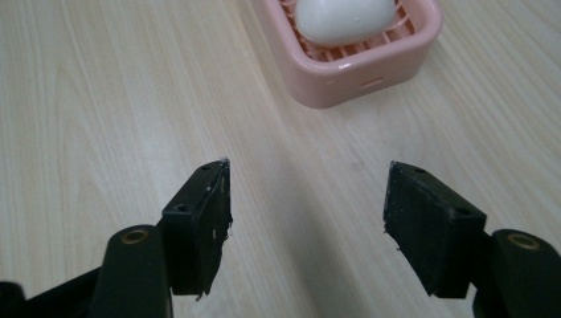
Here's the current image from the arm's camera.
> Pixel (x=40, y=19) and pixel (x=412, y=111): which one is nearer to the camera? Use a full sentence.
Of the two, pixel (x=40, y=19) and pixel (x=412, y=111), the one nearest the camera is pixel (x=412, y=111).
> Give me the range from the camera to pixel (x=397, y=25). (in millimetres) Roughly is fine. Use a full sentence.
Pixel (x=397, y=25) sits 167 mm from the camera.
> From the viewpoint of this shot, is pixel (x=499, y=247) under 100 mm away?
Yes
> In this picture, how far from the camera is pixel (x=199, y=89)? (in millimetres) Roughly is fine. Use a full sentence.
Seen from the camera, pixel (x=199, y=89) lies at a depth of 180 mm.
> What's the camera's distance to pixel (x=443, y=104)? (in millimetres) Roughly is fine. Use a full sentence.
The distance between the lens and pixel (x=443, y=104) is 171 mm.
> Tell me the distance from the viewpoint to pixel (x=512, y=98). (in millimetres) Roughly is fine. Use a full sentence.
Seen from the camera, pixel (x=512, y=98) lies at a depth of 170 mm.
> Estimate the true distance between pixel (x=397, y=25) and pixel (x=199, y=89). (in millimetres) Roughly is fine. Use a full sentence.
The estimated distance from pixel (x=199, y=89) to pixel (x=397, y=25) is 125 mm.
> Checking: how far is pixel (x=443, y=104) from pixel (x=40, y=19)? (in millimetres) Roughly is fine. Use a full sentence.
The segment joining pixel (x=443, y=104) and pixel (x=40, y=19) has a length of 280 mm.
